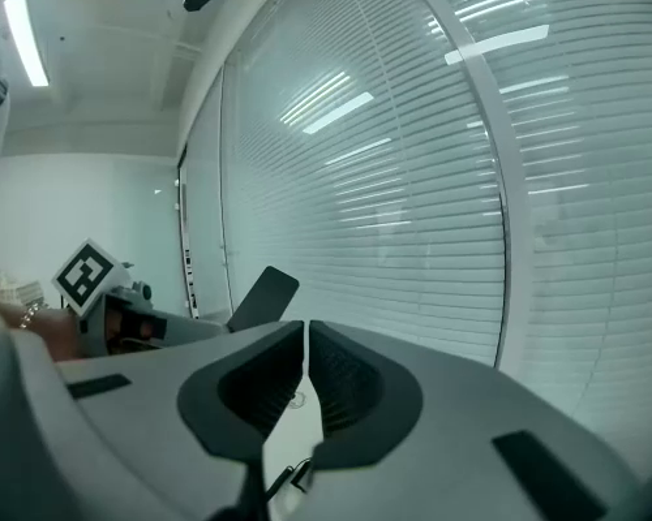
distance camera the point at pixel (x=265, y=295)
220 mm
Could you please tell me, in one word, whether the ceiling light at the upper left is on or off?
On
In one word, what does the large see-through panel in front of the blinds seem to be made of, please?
Glass
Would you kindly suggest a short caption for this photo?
Gripper view beside an office partition
